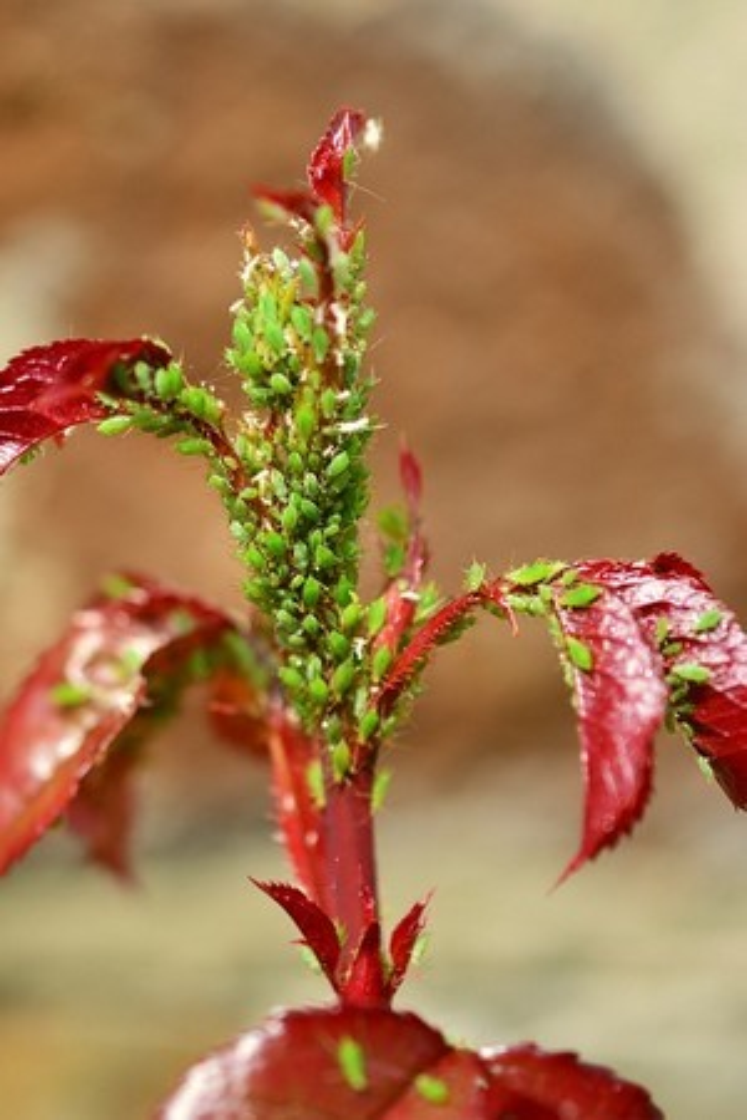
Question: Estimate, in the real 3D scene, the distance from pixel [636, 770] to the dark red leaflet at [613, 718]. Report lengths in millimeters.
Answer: It comes to 4 millimeters.

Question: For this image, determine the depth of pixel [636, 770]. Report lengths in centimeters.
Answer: Approximately 13.9 centimeters.

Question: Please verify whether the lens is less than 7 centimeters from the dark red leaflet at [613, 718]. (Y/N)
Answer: N.

